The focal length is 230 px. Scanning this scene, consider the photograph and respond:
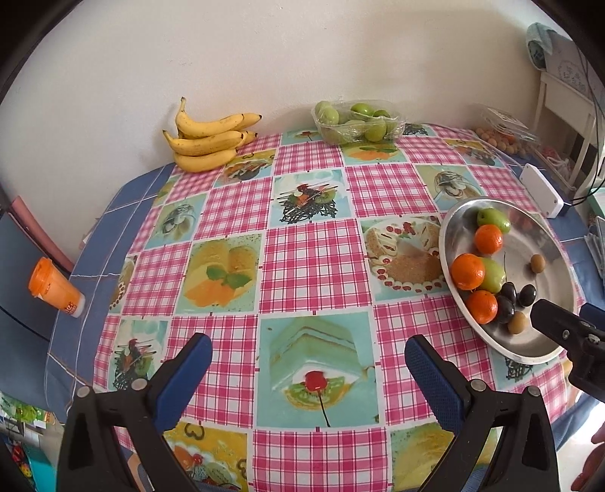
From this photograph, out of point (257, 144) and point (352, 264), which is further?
point (257, 144)

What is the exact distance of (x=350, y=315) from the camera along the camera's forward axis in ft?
0.771

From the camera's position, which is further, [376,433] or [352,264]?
[352,264]

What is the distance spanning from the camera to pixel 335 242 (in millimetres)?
288

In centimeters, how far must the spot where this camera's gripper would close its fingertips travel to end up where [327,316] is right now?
11.1

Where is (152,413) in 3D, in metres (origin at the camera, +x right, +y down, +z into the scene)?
(-0.052, 0.049, 0.054)

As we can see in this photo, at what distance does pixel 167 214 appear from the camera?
0.393m

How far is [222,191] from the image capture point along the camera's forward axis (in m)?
0.390

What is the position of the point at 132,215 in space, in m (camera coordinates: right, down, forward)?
(-0.417, -0.123, 0.433)

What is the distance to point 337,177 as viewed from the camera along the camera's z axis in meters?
0.360

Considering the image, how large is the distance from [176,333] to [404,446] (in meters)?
0.282

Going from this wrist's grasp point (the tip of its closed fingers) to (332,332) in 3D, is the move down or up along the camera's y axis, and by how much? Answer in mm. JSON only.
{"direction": "down", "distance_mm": 31}

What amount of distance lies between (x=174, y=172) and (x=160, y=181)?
4.3 cm

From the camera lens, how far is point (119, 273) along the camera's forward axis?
0.332m

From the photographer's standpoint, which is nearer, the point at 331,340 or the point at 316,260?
the point at 331,340

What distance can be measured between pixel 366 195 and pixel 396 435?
309 millimetres

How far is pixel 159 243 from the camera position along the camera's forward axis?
13.74 inches

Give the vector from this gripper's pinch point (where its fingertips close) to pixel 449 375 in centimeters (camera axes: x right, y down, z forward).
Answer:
(5.5, 0.7, -6.0)

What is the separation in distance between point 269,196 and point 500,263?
1.178ft

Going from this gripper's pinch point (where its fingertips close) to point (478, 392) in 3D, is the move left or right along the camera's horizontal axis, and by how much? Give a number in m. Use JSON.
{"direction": "right", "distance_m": 0.062}

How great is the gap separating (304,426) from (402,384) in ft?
0.326

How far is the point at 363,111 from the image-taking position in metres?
0.389

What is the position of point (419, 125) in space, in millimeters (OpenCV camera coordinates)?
(276, -345, 443)

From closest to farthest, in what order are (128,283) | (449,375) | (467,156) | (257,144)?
1. (449,375)
2. (128,283)
3. (467,156)
4. (257,144)

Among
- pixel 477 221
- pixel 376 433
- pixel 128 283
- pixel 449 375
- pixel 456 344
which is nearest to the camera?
pixel 449 375

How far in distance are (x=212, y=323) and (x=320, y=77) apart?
1.747 feet

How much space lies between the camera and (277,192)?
1.189 ft
